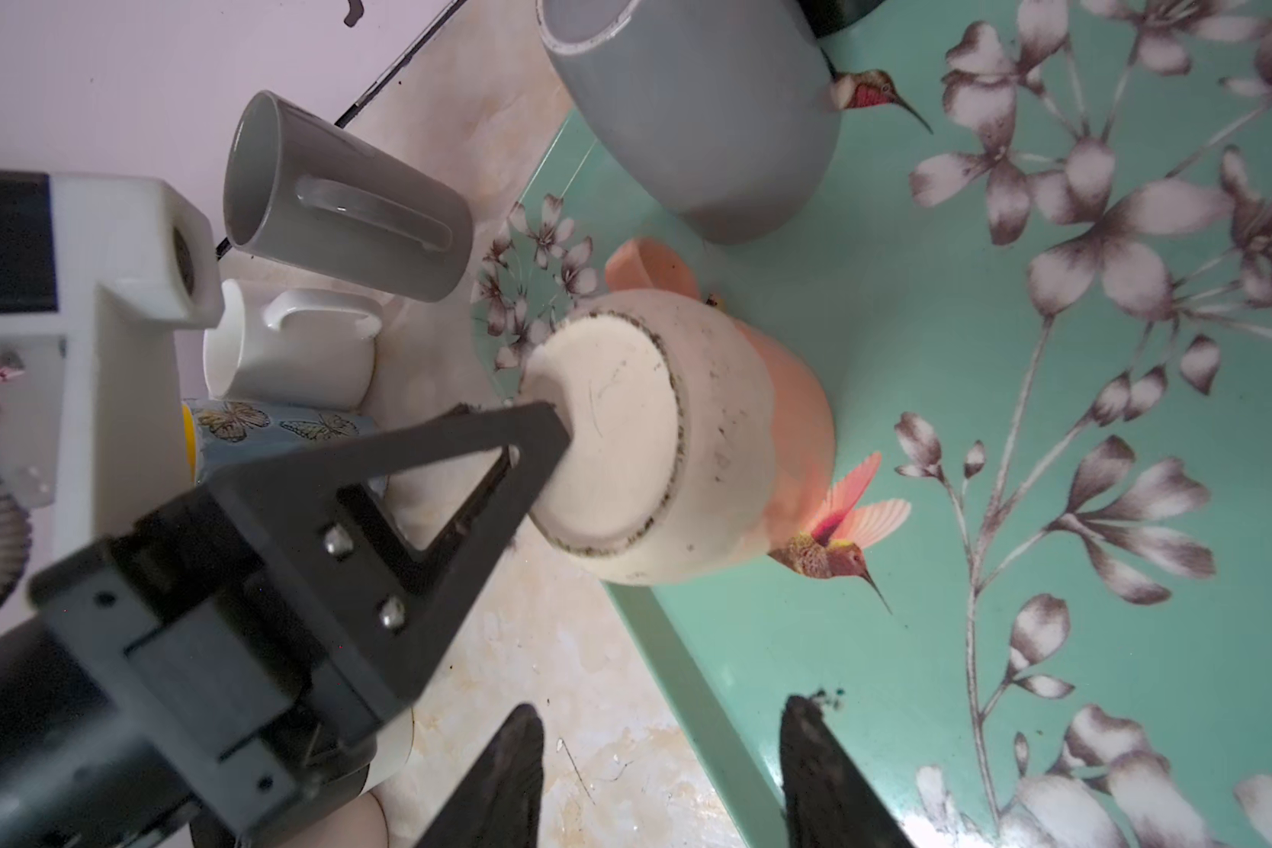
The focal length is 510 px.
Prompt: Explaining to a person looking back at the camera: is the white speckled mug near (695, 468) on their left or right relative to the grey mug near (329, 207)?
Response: Left

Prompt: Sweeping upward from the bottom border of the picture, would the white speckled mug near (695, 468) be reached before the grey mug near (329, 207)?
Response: Yes

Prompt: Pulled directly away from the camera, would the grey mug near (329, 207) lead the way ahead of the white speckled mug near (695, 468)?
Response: Yes

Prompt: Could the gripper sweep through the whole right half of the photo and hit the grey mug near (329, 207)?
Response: No

